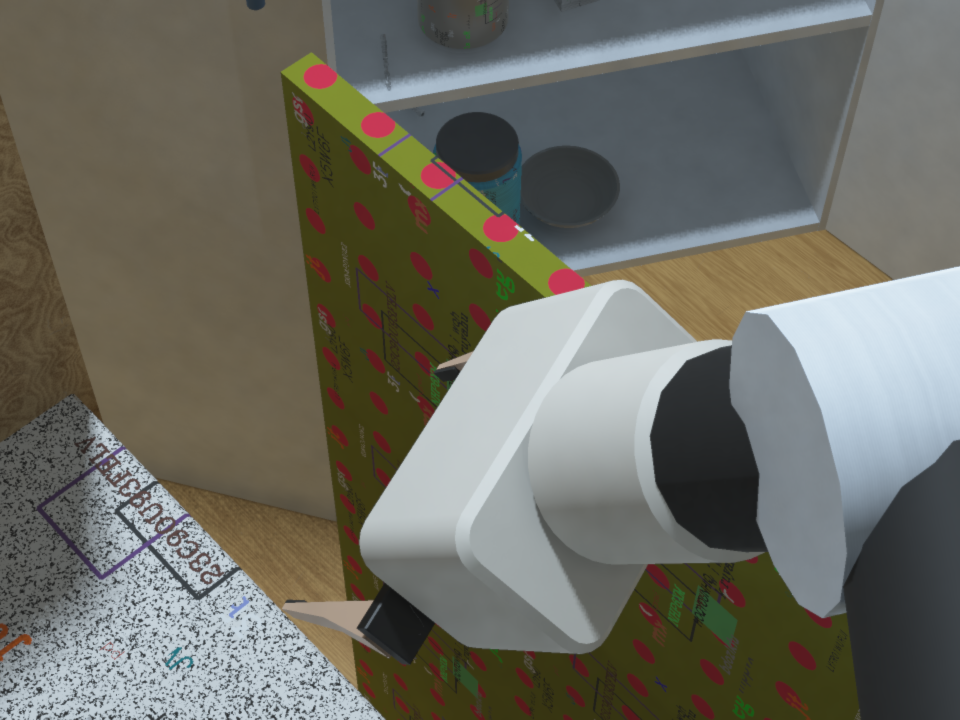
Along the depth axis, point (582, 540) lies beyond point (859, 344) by 0.111m.
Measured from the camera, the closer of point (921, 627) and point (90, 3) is point (921, 627).
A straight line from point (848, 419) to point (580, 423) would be 0.115m long.
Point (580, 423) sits 0.451m from the camera.
